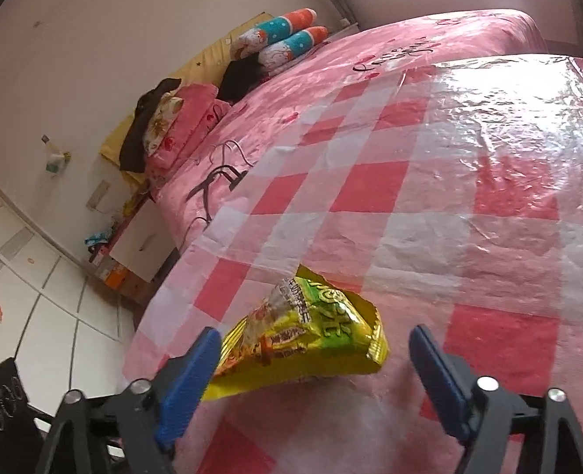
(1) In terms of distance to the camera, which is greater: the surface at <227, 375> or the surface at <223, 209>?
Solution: The surface at <223, 209>.
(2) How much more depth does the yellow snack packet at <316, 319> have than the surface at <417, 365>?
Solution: 0.9 inches.
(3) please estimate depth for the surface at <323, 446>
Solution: 4.1 inches.
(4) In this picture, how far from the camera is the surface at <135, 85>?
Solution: 66.1 inches.
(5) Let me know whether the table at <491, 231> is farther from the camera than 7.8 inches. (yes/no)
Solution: No.
